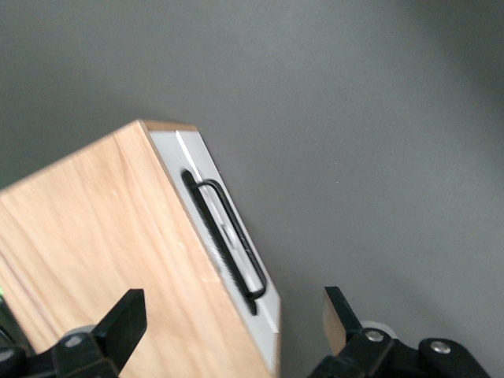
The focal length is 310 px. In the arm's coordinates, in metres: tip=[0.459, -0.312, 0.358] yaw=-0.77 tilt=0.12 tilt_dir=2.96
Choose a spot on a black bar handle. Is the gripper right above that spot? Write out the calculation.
Black bar handle: pixel (250, 295)
Where the gripper would land: (269, 195)
Error right in the picture ~ -0.018 m
Error up in the picture ~ -0.104 m
Picture right, in the arm's axes = (cos(yaw), sin(yaw)) = (cos(-0.77), sin(-0.77)) = (0.718, -0.696)
Picture up, in the arm's axes = (-sin(yaw), cos(yaw)) = (0.696, 0.718)
Move = error right * picture right + error up * picture up = -0.018 * (0.718, -0.696) + (-0.104) * (0.696, 0.718) = (-0.085, -0.062) m
Target = tip + move = (0.459, -0.312) + (-0.085, -0.062) = (0.374, -0.374) m
Length of the move = sqrt((-0.085)**2 + (-0.062)**2) = 0.105 m
Lined up (within 0.02 m)? 0.105 >= 0.02, so no
